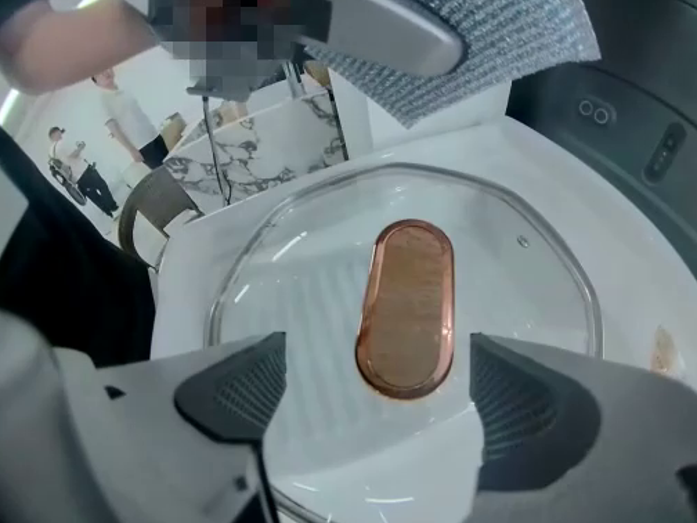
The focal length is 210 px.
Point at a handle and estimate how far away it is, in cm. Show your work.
Pixel: (405, 306)
Edges: (363, 309), (454, 309)
Span in pixels = 454 - 363 = 91 px
True span ~ 3.6 cm
Distance from the camera = focal length * true span / span in pixels = 210 * 3.6 / 91 = 8.3 cm
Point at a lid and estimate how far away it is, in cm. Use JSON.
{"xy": [534, 289], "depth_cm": 15.7}
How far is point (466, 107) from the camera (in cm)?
26.0
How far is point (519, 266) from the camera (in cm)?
17.1
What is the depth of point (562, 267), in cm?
14.2
